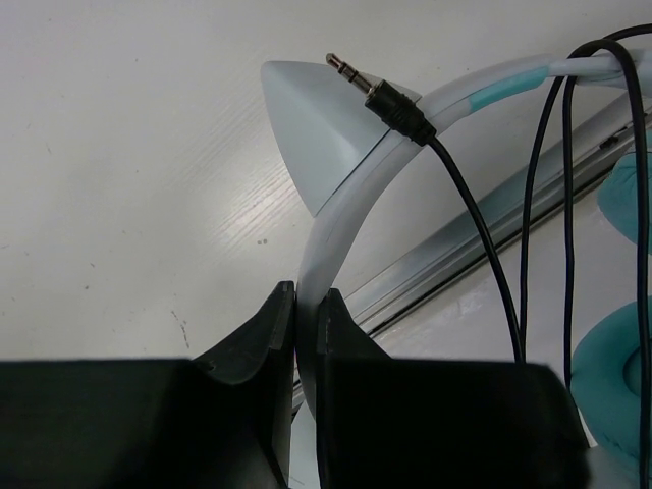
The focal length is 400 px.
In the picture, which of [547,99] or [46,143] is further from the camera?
[46,143]

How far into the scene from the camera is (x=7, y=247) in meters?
0.389

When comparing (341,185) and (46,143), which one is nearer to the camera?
(341,185)

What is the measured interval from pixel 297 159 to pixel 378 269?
8.63 inches

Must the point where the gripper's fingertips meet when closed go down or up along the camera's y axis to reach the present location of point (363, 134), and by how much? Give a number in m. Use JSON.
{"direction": "up", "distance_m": 0.049}

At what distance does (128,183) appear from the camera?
1.150 ft

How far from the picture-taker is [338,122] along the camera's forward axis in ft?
0.379

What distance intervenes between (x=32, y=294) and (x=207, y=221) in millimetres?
212

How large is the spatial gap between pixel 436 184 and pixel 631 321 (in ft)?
0.558

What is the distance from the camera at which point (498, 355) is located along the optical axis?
33.3cm

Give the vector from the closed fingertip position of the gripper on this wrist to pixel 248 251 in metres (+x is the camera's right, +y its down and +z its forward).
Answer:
(-0.062, -0.014, 0.200)

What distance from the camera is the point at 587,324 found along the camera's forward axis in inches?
12.35

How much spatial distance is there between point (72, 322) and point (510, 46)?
1.503 feet

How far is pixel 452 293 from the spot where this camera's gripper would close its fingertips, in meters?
0.209

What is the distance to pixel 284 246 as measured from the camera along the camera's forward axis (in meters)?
0.343

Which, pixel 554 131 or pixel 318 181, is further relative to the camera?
pixel 554 131

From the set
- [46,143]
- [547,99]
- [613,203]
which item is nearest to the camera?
[613,203]

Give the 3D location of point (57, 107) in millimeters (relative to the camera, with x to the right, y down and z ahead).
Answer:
(-232, -122, 342)

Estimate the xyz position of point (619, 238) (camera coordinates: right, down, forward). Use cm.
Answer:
(21.7, -0.7, 29.3)

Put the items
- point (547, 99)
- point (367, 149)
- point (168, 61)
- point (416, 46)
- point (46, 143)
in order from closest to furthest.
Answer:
1. point (367, 149)
2. point (547, 99)
3. point (416, 46)
4. point (168, 61)
5. point (46, 143)

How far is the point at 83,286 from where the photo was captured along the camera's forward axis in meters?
0.387

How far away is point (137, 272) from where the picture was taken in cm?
37.3

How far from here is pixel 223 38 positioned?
12.04 inches

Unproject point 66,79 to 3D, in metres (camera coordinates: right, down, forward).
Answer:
(-0.220, -0.142, 0.335)

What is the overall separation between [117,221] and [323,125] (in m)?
0.309

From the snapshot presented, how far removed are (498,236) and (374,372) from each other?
310 mm

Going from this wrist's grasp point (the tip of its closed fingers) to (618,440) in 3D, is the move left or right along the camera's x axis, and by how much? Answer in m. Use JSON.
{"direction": "right", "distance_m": 0.117}
